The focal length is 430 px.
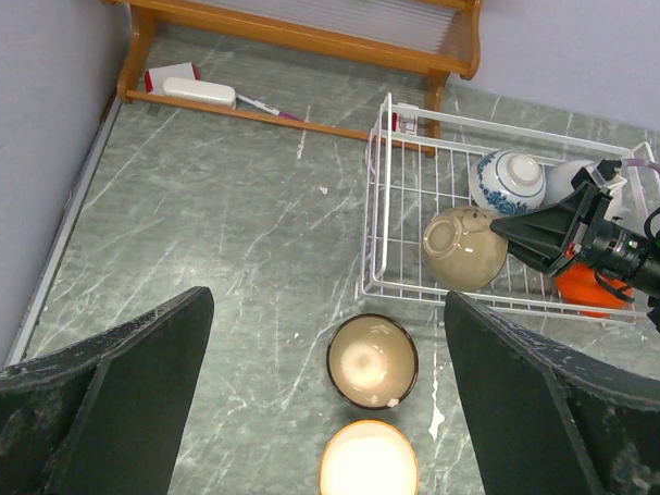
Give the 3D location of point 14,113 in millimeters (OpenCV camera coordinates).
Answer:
(-340, -144, 453)

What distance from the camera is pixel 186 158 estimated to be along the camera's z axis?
2.049ft

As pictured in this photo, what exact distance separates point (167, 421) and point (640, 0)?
790mm

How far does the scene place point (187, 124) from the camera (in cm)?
64.6

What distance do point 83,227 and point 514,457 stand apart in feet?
1.979

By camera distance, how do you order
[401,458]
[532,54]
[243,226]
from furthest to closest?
[532,54], [243,226], [401,458]

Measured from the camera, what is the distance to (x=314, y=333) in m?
0.563

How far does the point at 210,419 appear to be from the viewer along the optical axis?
504 mm

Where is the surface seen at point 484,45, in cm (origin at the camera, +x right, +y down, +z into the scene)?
(25.5, -33.4, 69.6)

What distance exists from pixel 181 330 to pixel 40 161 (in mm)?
513

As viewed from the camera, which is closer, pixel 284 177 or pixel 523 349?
pixel 523 349

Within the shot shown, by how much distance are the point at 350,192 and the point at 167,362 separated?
55.3 centimetres

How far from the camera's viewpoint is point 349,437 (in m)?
0.483

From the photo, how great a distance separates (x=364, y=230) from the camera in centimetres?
62.5

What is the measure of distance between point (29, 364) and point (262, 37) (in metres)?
0.723

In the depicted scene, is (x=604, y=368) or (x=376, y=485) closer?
(x=604, y=368)

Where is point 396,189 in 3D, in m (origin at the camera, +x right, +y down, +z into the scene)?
(0.104, -0.091, 0.669)

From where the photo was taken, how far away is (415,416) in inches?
21.53

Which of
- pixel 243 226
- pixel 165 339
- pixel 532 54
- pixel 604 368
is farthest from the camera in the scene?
pixel 532 54

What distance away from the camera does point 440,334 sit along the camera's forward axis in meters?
0.594

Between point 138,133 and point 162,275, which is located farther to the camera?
point 138,133

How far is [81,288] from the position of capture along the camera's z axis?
0.532 meters

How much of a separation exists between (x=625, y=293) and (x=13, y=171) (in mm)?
735
